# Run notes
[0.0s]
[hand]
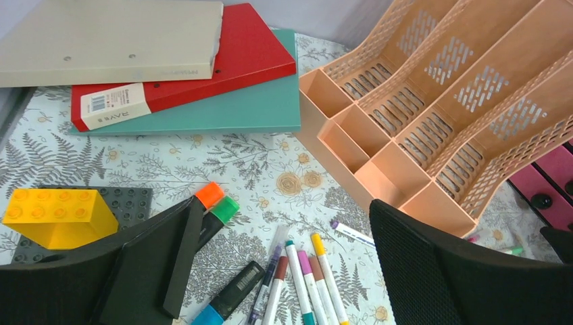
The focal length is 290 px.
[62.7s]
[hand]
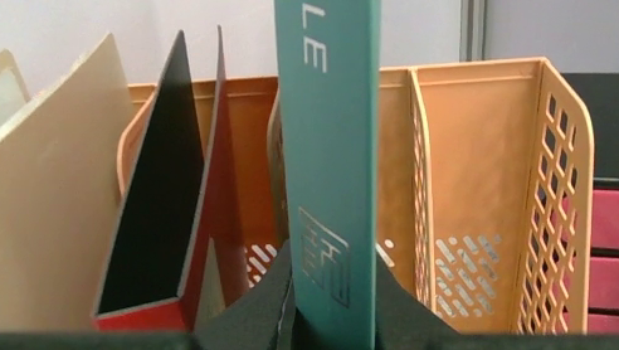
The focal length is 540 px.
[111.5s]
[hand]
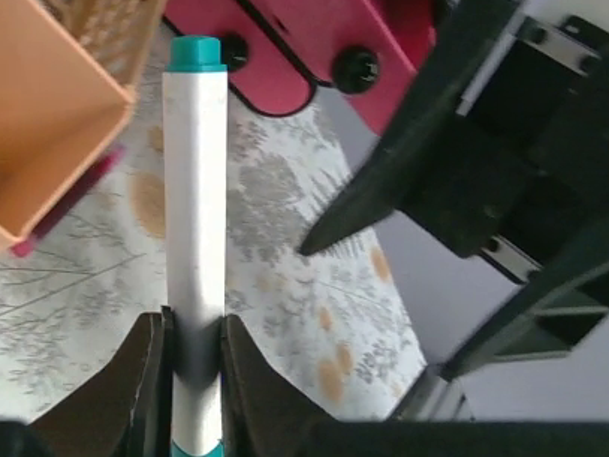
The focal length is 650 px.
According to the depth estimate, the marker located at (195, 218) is 132 millimeters from the camera.
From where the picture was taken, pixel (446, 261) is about 765 millimeters away.
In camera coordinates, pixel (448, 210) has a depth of 284 millimeters.
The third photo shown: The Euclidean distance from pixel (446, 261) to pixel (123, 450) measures 719 millimeters.
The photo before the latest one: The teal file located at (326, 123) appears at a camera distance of 77 millimeters.
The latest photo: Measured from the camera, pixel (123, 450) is 68 millimeters away.
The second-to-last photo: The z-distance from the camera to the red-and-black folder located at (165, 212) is 206 millimeters.
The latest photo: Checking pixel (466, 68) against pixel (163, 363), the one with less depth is pixel (163, 363).
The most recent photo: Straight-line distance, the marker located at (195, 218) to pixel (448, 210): 173 millimeters.
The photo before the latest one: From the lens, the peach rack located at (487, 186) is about 367 millimeters away.
